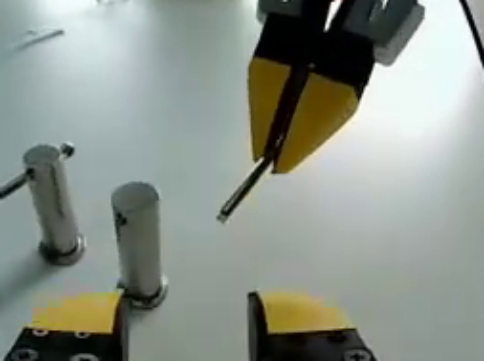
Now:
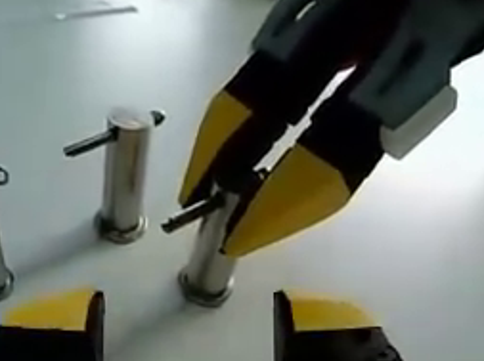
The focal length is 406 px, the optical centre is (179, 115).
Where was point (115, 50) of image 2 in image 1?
[46, 79]
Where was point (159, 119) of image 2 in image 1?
[70, 151]
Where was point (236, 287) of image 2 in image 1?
[171, 284]
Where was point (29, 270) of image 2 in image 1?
out of view
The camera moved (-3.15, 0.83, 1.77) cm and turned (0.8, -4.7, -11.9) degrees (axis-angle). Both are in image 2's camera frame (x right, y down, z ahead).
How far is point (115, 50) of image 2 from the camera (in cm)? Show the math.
Match in image 1: (46, 79)
Lens distortion: too large to triangulate
Depth by eye: about 40.7 cm
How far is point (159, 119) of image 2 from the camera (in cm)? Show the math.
Match in image 1: (70, 151)
Lens distortion: small
With the camera's turn undone = (70, 151) rotated by (-0.8, 4.7, 11.9) degrees = (99, 137)
Disparity in x = 99 - 159 = -60 px
Pixels from centre = 99 - 179 = -80 px
Depth = (focal length * move right - pixels from centre * move ahead) / disparity = (406 * (-3.15) - (-80) * 1.77) / (-60) = (-1278.9 - (-141.6)) / (-60) = -1137.3 / (-60) = 19.0 cm
